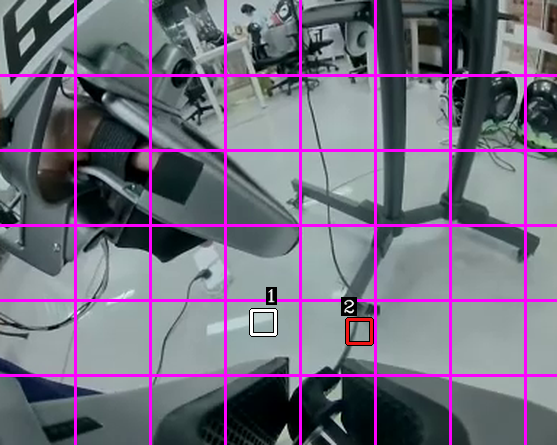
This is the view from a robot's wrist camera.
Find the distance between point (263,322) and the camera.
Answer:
Around 61.4 cm.
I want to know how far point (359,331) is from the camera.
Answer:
Around 49.9 cm.
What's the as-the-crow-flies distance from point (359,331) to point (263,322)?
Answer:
Around 27.9 cm.
